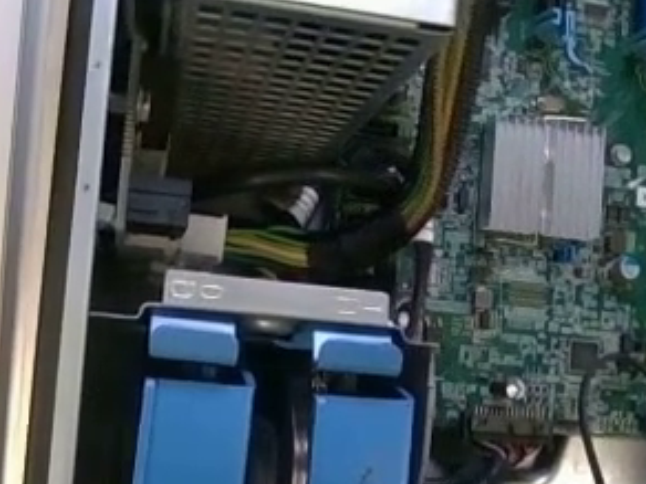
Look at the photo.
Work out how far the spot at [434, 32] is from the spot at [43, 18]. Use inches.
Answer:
Roughly 7.8 inches.
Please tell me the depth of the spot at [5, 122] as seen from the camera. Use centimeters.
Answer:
Its depth is about 31.5 centimeters.
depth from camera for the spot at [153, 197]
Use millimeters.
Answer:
The depth is 179 millimeters.
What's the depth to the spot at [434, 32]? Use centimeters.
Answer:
I'd estimate 17.2 centimeters.
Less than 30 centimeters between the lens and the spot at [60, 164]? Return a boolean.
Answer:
true
